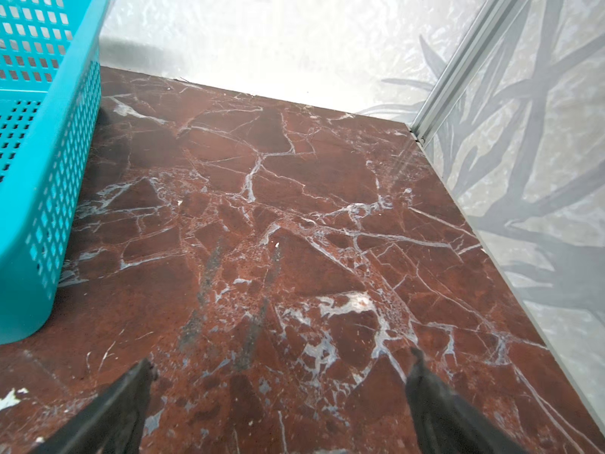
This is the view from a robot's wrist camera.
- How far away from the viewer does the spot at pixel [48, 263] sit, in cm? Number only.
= 13.8
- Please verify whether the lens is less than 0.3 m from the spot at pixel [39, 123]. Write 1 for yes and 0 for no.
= 1
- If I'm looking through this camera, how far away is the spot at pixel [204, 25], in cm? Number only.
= 36.9
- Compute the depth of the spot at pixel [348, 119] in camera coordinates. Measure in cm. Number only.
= 43.4
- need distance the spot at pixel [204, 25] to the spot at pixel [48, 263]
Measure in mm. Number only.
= 381
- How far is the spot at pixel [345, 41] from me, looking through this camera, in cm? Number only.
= 41.6
